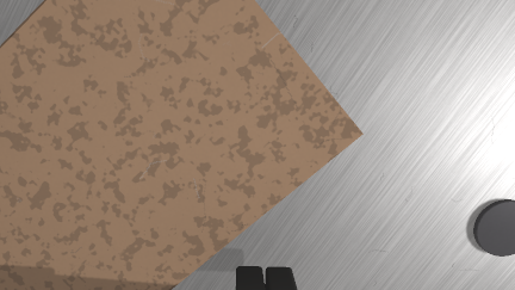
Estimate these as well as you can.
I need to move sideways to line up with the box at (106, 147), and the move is 0.041 meters to the left.
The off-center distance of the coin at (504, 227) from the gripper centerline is 0.079 meters to the right.
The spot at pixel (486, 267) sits 0.077 meters from the gripper's fingertips.
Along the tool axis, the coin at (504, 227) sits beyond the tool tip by 0.008 meters.
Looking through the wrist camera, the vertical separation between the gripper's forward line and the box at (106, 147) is 0.044 meters up.
